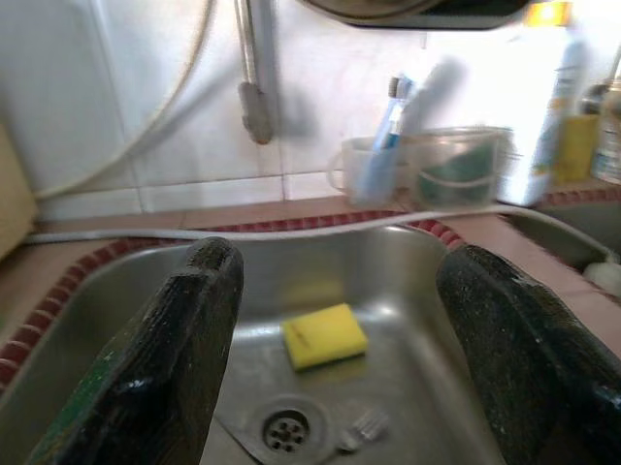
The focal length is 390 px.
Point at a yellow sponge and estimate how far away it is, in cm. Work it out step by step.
Location: (322, 336)
Endpoints: (288, 347), (358, 326)
Apparent span = sqrt((358 - 288)**2 + (347 - 326)**2) = 73 px
Actual span ~ 9.4 cm
Distance = focal length * actual span / apparent span = 390 * 9.4 / 73 = 50.2 cm
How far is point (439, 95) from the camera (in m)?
0.518
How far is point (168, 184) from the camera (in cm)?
51.2
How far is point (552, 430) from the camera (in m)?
0.060
